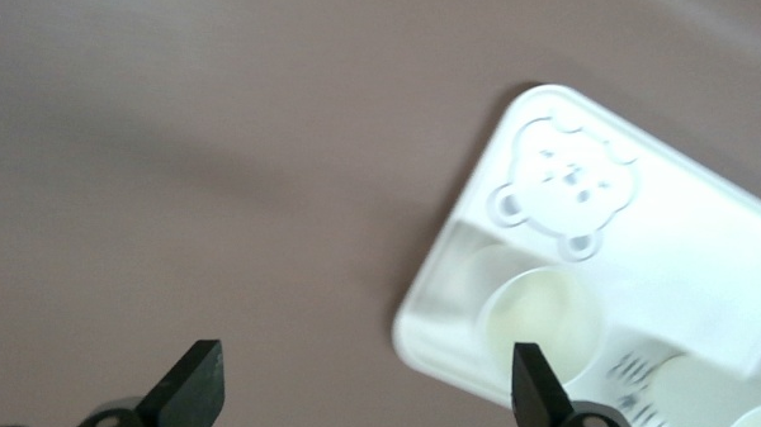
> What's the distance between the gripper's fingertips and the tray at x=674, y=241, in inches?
11.9 in
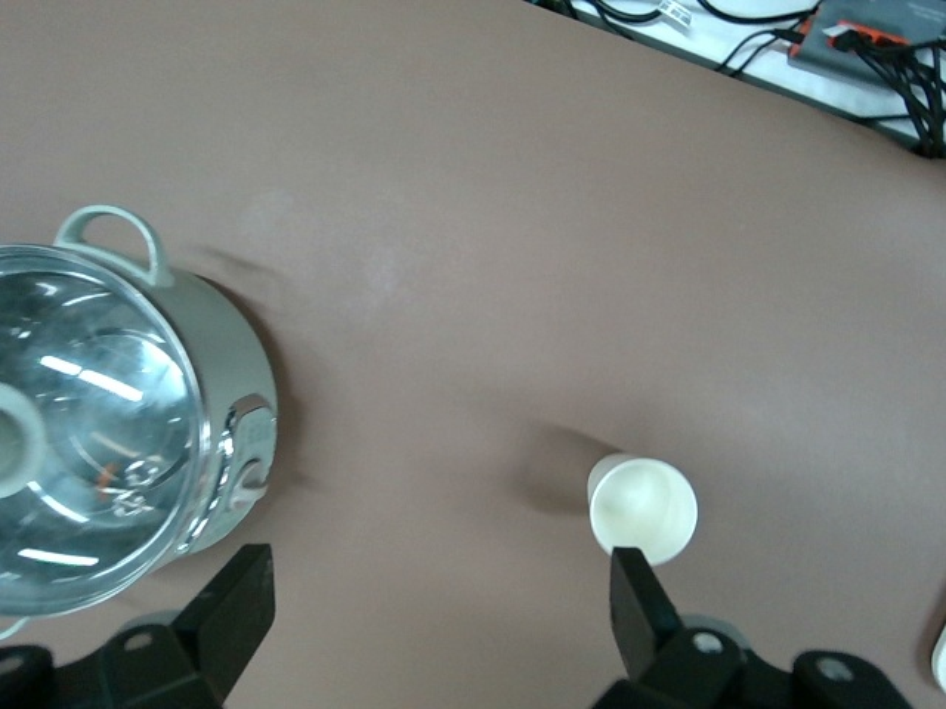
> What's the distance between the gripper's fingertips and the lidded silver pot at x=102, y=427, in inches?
16.1 in
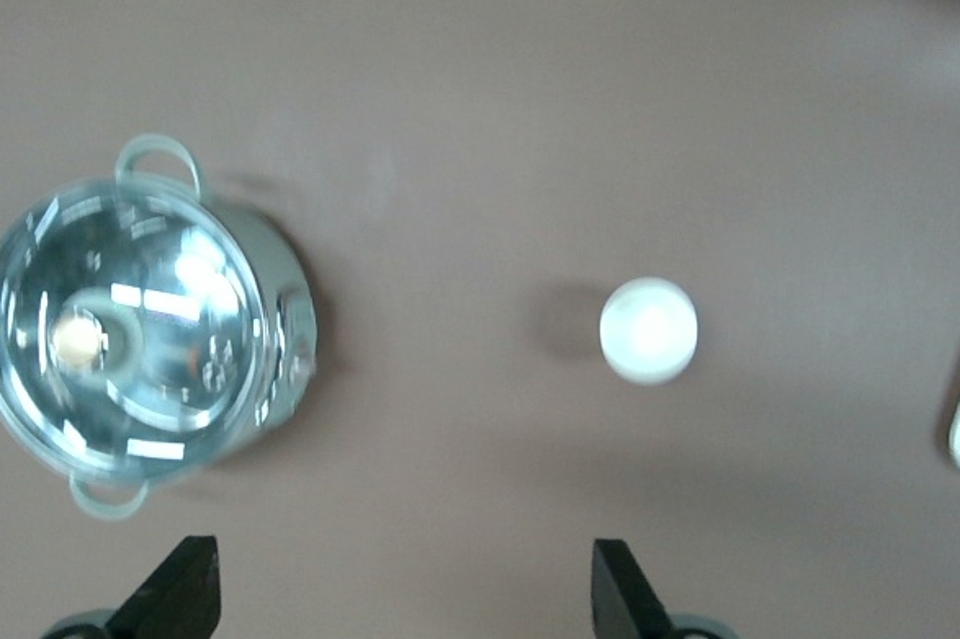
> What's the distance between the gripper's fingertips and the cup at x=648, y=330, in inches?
16.3 in
